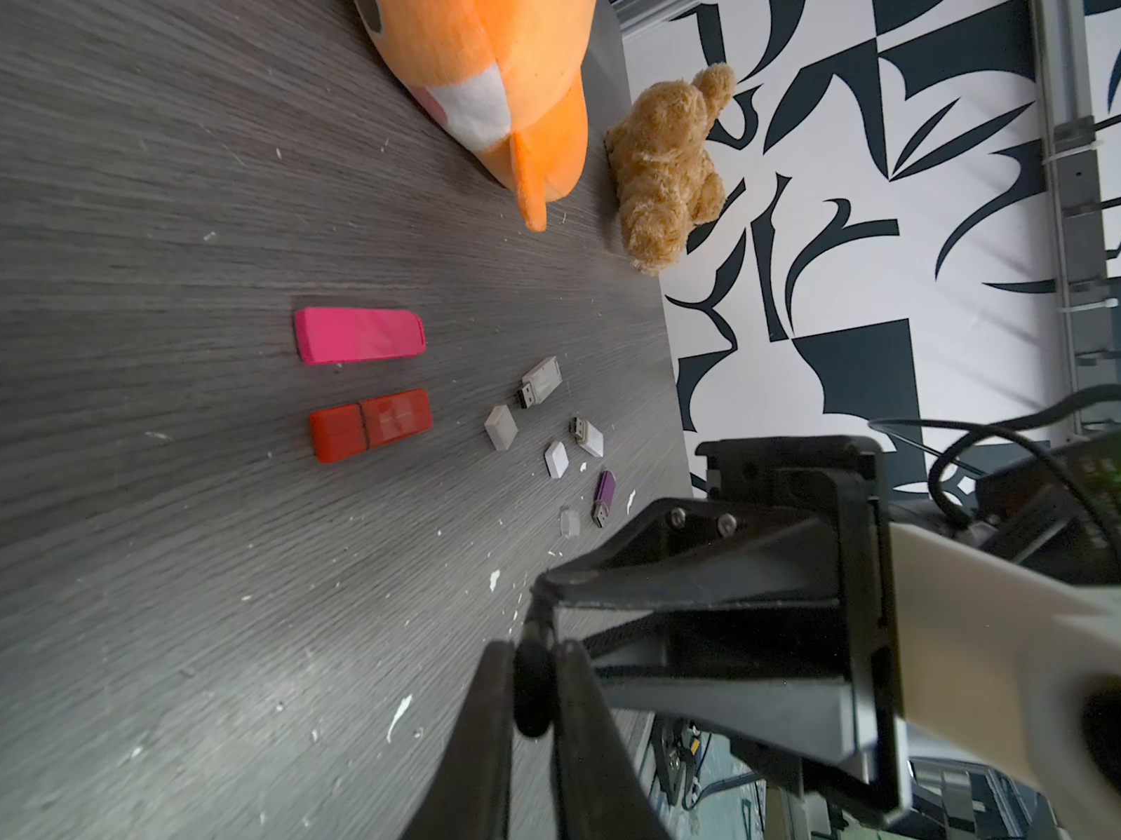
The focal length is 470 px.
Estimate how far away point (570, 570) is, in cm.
13.0
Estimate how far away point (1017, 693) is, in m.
0.097
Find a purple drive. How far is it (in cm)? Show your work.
Pixel: (603, 493)
Edge pixels: (597, 526), (609, 471)
Size in the image = sqrt((609 - 597)**2 + (526 - 471)**2) = 56 px
Physical size ~ 4.8 cm
Distance from the camera = focal length * physical size / size in the image = 470 * 4.8 / 56 = 40.3 cm
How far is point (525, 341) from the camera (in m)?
0.306
